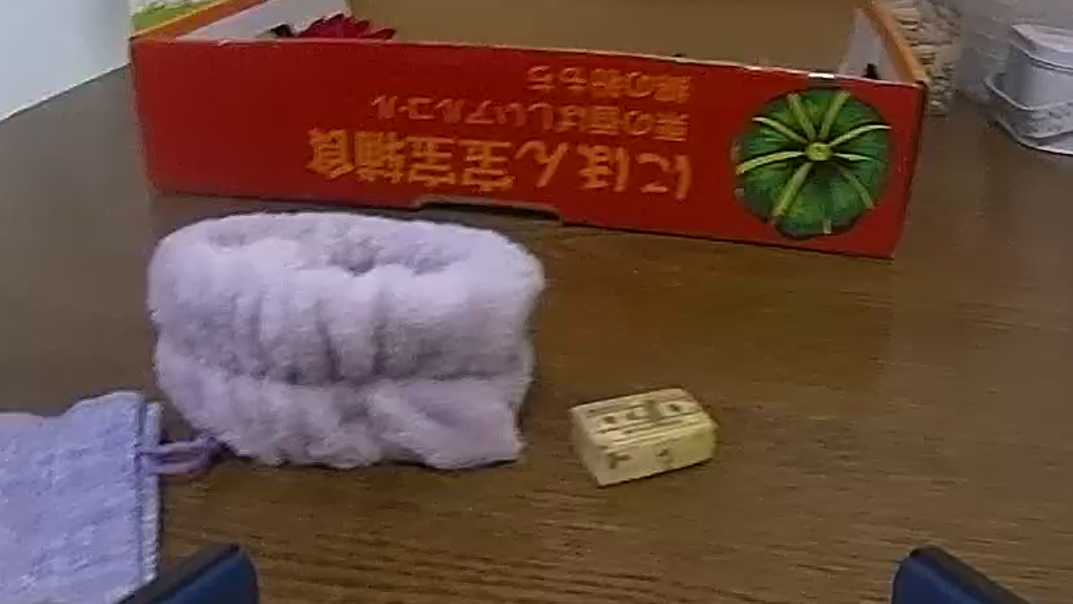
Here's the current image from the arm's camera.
[request] In a photo editor, should I drag the rolled purple headband right or left to bring it horizontally closer to the small wooden block at pixel 642,433?
A) right
B) left
[reply] A
[request] If someone behind the camera can't find the small wooden block at pixel 642,433, should I say check to the left or right of the rolled purple headband?
A) left
B) right
[reply] B
[request] After applying np.flipud to the image, which would appear lower, the rolled purple headband or the small wooden block at pixel 642,433?
A) the small wooden block
B) the rolled purple headband
[reply] B
[request] Scrolling through this picture from its lower end, which of the small wooden block at pixel 642,433 or the rolled purple headband do you come across first?
A) the rolled purple headband
B) the small wooden block
[reply] B
